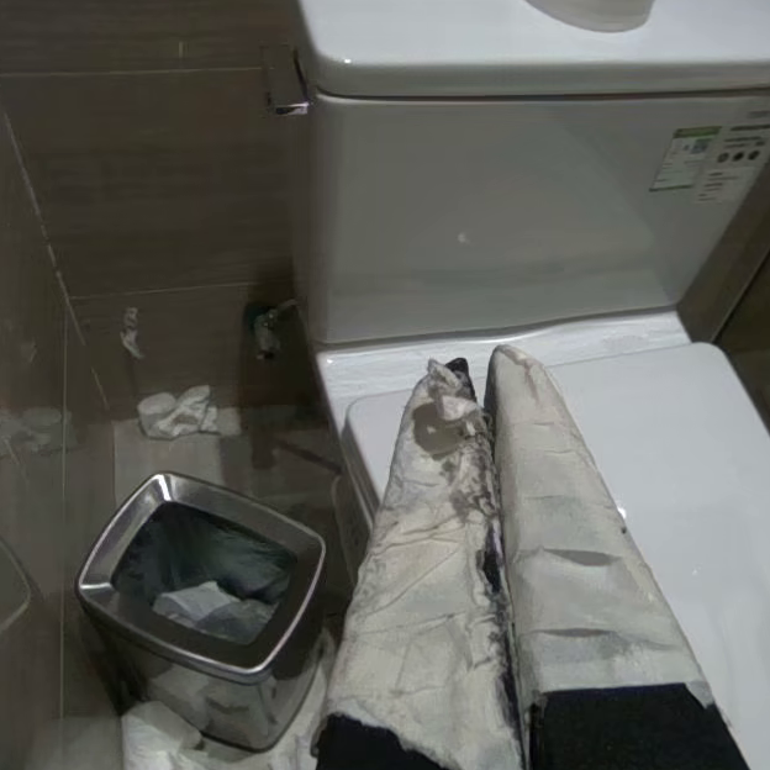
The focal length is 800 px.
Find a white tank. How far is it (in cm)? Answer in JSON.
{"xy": [534, 153], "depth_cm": 65.8}
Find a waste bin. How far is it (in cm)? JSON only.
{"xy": [200, 573], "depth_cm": 94.5}
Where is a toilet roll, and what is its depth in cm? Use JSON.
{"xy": [606, 9], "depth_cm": 60.9}
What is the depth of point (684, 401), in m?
0.788
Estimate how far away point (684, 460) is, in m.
0.750
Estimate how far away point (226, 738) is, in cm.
97.7
